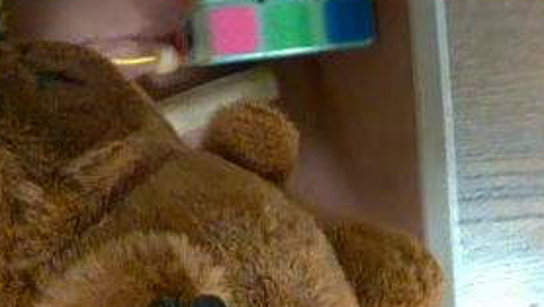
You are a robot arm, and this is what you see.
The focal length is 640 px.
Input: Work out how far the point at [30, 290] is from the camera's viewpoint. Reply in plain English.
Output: From where the picture was taken, the point at [30, 290] is about 0.101 metres away.
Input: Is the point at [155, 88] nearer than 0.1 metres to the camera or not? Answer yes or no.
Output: No
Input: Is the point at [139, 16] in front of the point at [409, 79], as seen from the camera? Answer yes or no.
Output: No
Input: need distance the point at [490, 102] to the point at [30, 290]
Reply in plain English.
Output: A straight line from the point at [490, 102] to the point at [30, 290] would be 0.246 metres long.
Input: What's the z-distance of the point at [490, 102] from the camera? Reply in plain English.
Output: Seen from the camera, the point at [490, 102] lies at a depth of 0.301 metres.
